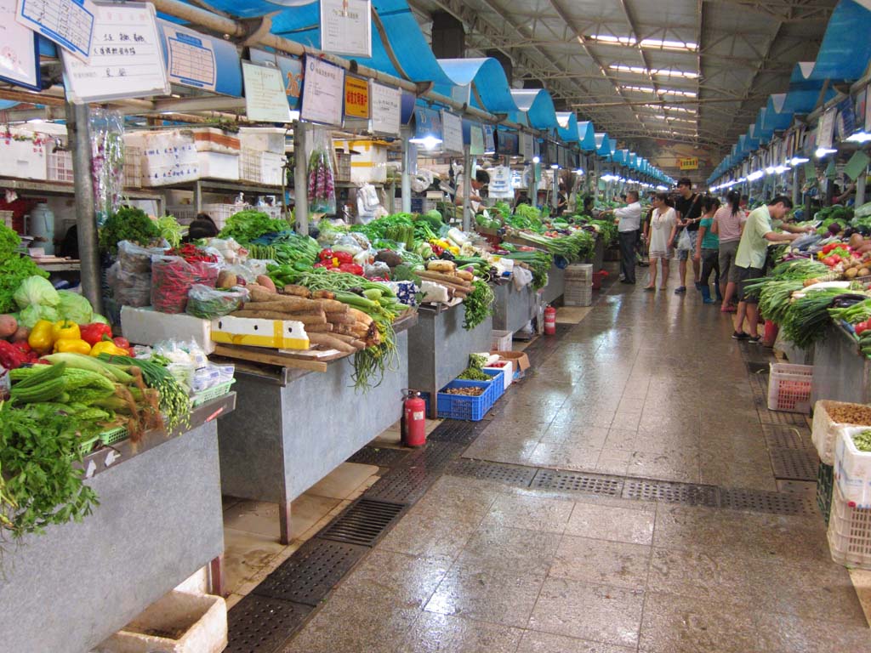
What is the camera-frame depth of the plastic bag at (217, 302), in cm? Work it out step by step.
Edge pixels: (187, 295), (248, 299)
Real size across the view ≈ 32.2 cm
Size in pixels = sqrt((248 - 187)^2 + (299 - 295)^2) = 61 px
Focal length ≈ 710 px
Depth = focal length * real size / size in pixels = 710 * 32.2 / 61 = 374.8 cm
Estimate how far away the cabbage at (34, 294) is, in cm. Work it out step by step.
Edge pixels: (13, 297), (60, 297)
Real size across the view ≈ 20.8 cm
Size in pixels = 60 - 13 = 47 px
Depth = focal length * real size / size in pixels = 710 * 20.8 / 47 = 314.2 cm
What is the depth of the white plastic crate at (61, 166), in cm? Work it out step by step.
Edge pixels: (59, 150), (59, 182)
Real size across the view ≈ 33.1 cm
Size in pixels = 182 - 150 = 32 px
Depth = focal length * real size / size in pixels = 710 * 33.1 / 32 = 734.4 cm
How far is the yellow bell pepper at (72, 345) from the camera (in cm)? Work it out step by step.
Edge pixels: (54, 345), (91, 347)
Real size across the view ≈ 15.6 cm
Size in pixels = sqrt((91 - 54)^2 + (347 - 345)^2) = 37 px
Depth = focal length * real size / size in pixels = 710 * 15.6 / 37 = 299.4 cm
